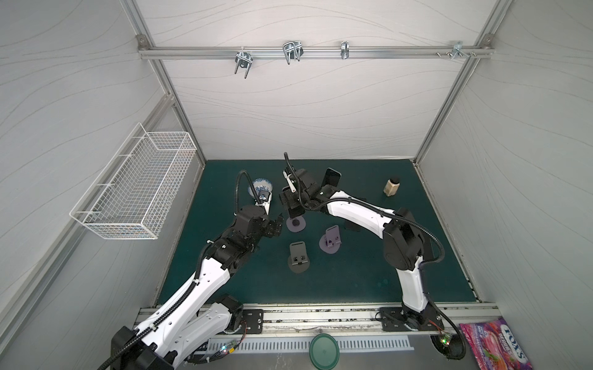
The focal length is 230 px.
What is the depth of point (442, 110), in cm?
102.5
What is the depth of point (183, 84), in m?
0.934
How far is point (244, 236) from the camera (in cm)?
56.4
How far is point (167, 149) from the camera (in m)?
0.826
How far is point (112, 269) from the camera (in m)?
0.661
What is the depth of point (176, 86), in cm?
94.2
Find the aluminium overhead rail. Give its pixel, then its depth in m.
(307, 52), 0.802 m
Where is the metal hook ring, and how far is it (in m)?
(344, 53), 0.797 m
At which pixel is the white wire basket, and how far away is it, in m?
(132, 197), 0.694 m
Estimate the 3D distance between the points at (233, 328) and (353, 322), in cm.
39.2
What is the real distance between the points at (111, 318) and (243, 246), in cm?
47.6
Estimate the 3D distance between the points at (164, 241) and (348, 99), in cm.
97.7
